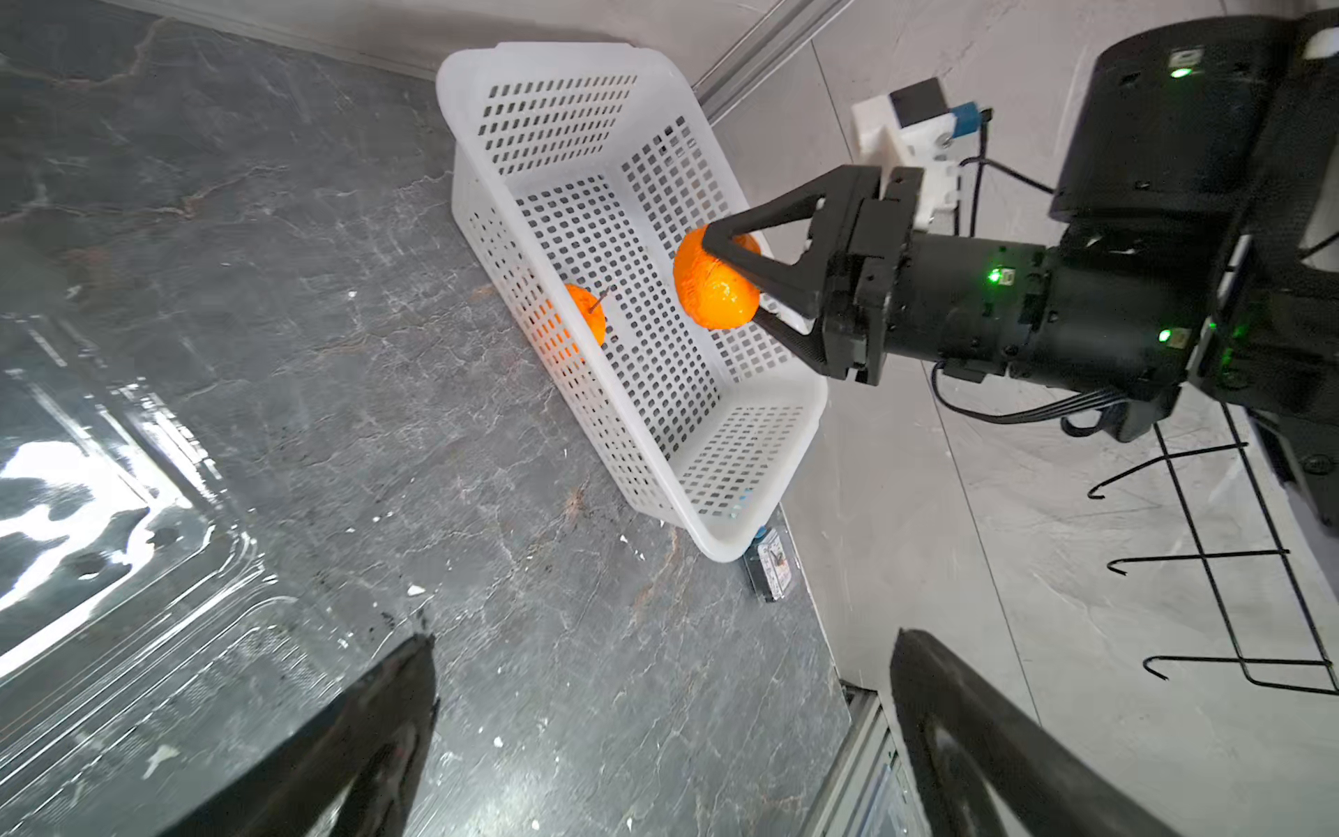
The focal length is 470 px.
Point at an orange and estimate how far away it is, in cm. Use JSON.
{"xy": [718, 298], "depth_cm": 24.7}
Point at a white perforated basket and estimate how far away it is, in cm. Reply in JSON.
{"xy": [593, 169], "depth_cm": 46.6}
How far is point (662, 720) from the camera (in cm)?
38.1
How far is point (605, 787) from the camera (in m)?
0.336
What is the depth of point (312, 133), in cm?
30.1
